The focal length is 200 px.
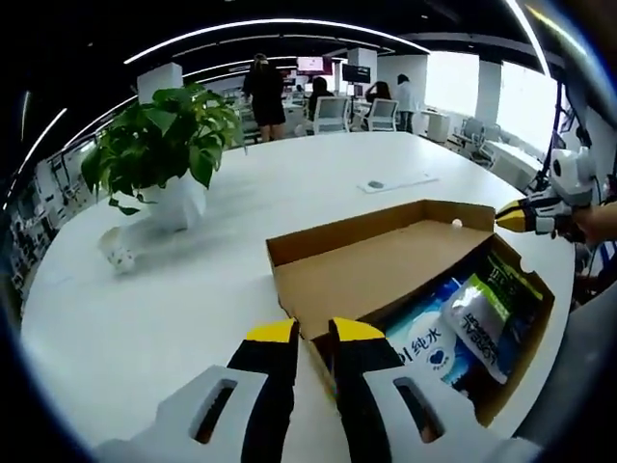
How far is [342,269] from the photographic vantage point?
0.780ft

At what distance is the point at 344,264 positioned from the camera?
0.819 feet

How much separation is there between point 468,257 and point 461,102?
5549mm

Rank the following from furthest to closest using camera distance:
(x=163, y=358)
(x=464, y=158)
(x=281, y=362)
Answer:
(x=464, y=158) → (x=163, y=358) → (x=281, y=362)

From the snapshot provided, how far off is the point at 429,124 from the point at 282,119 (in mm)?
3583

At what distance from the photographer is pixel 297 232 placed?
10.92 inches

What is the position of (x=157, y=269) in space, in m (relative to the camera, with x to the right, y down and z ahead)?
(-0.301, 0.075, 0.299)

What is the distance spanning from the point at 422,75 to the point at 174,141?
6396 millimetres

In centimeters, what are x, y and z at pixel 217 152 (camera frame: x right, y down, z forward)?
(-18.4, -14.6, 33.3)

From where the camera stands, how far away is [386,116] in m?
2.617

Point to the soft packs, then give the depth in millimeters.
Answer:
(477, 313), 146 millimeters

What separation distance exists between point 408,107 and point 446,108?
2.076 meters

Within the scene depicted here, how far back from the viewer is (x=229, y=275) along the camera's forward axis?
296 millimetres

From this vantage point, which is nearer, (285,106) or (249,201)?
(249,201)

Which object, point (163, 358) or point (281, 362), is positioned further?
point (163, 358)

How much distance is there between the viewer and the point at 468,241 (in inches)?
8.59

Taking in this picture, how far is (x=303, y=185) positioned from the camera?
516 mm

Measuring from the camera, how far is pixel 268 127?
95.50 inches

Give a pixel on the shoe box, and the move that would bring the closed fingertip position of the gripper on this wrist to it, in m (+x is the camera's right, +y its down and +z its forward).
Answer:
(386, 256), offset (0.093, -0.018, 0.123)
